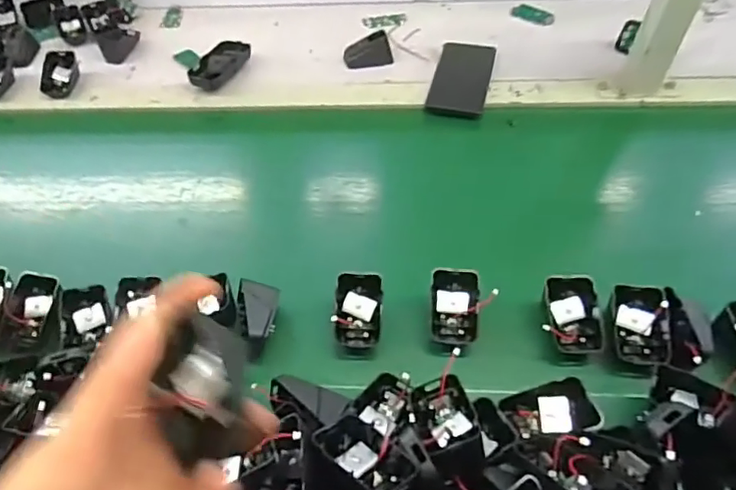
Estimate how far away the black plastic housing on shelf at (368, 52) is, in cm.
79.7
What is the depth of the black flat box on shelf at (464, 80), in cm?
77.0
